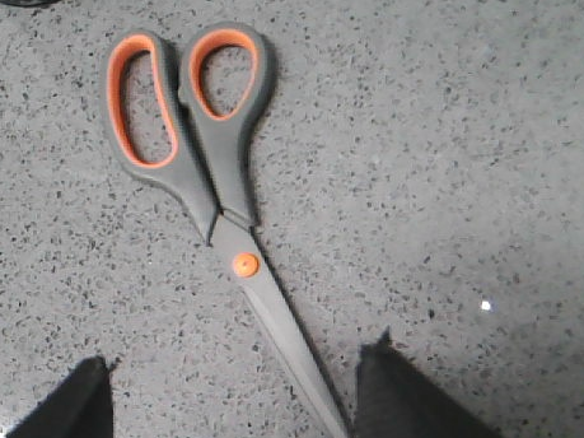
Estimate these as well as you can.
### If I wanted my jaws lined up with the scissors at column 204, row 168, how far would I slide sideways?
left: 1.3 centimeters

